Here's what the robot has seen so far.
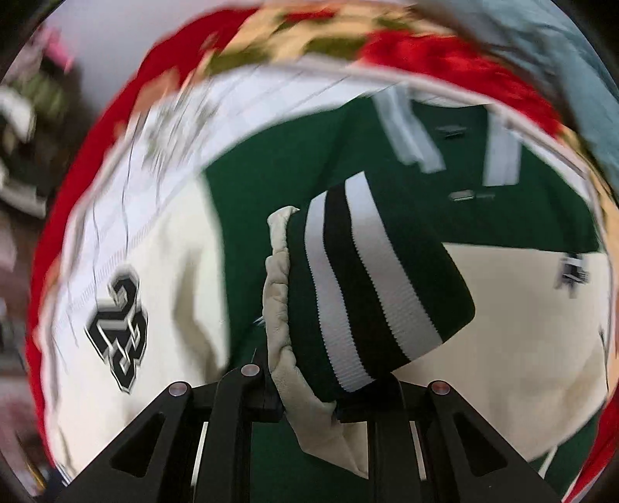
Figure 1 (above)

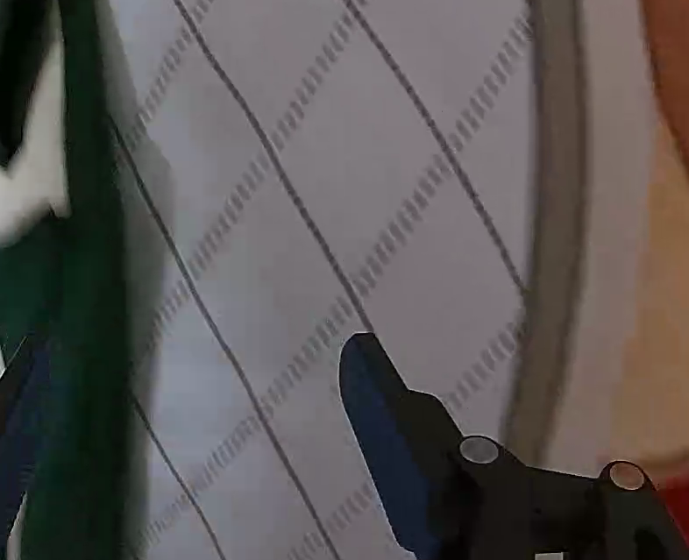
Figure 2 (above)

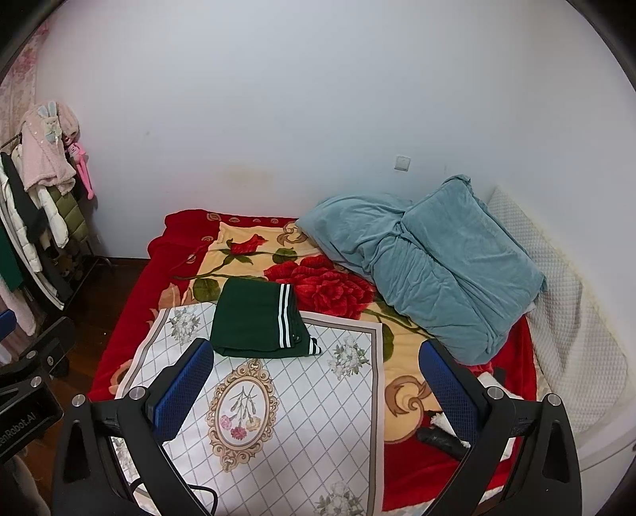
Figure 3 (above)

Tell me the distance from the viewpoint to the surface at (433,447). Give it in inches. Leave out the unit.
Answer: 19.3
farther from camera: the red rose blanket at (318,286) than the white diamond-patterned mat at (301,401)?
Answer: Yes.
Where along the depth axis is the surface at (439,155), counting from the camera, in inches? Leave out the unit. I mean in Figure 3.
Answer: 41.7
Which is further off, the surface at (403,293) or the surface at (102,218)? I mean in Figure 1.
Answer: surface at (102,218)
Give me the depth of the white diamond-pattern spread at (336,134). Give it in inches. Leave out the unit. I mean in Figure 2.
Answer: 6.4
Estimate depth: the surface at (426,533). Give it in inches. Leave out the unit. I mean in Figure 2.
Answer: 2.9
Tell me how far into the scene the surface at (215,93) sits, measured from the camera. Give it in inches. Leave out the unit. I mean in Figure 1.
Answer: 5.8
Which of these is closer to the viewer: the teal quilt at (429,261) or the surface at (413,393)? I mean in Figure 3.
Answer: surface at (413,393)
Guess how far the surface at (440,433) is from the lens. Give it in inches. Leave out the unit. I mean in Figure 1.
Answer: 1.7
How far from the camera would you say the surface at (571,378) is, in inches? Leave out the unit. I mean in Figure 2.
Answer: 6.3
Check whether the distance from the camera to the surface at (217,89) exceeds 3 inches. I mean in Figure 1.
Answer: Yes.
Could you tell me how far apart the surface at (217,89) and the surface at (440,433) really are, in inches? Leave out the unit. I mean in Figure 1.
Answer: 9.3
